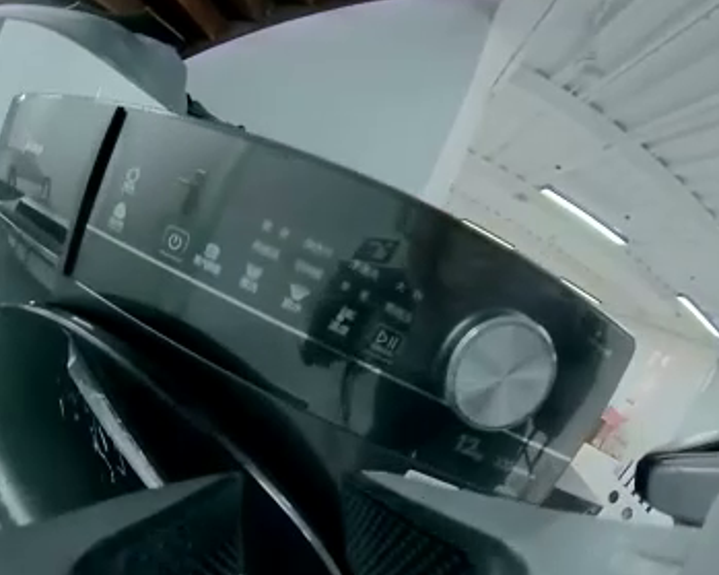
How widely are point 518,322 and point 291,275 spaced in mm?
117

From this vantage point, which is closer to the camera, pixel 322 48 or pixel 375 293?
pixel 375 293

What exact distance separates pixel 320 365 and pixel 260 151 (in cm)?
12.3

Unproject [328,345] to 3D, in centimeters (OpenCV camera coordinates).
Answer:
(-1.6, 3.1, 16.4)

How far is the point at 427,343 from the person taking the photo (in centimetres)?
16.6

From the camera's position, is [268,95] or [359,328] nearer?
[359,328]

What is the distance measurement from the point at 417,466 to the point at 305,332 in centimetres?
10.6

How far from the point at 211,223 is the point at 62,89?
51.7 cm

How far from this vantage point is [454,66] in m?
1.360

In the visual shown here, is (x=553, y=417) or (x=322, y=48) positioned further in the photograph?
(x=322, y=48)

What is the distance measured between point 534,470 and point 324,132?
1474 mm

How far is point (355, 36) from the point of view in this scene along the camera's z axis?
1324 mm

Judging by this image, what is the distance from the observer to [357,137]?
1.380 m

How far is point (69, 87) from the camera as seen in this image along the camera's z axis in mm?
332

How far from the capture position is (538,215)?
3184 millimetres

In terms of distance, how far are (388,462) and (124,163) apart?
25.2cm

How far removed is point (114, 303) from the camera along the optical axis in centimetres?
16.5

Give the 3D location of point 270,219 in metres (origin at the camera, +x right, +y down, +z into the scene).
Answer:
(-0.046, -0.037, 0.161)

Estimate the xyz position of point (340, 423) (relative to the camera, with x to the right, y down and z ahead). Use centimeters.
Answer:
(-0.9, 7.8, 16.9)

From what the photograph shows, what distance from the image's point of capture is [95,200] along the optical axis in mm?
161

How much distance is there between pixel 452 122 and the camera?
1401mm
